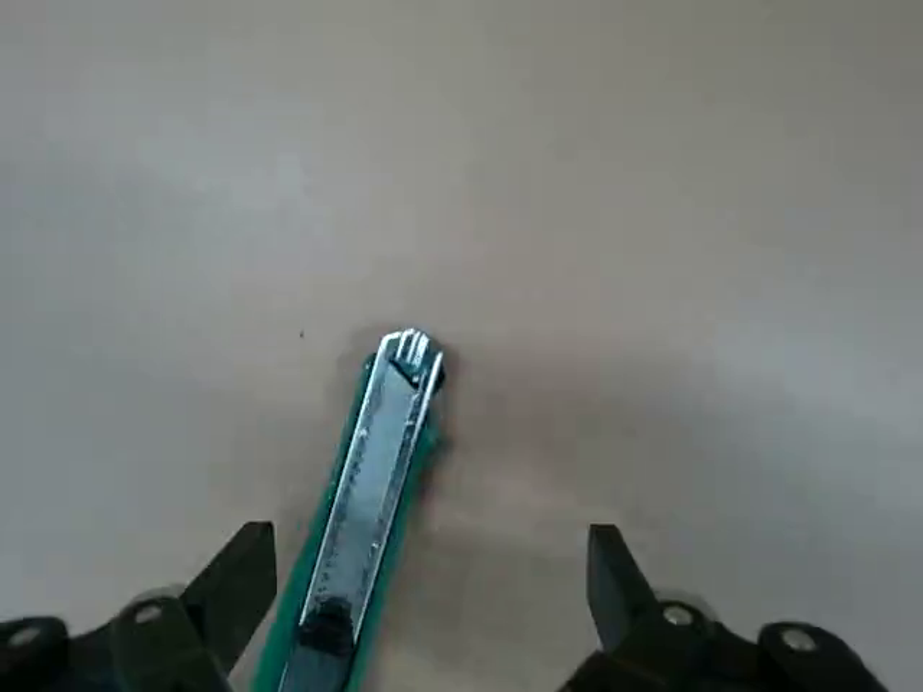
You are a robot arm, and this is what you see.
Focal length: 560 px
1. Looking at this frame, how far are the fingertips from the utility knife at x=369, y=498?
Around 0.035 m
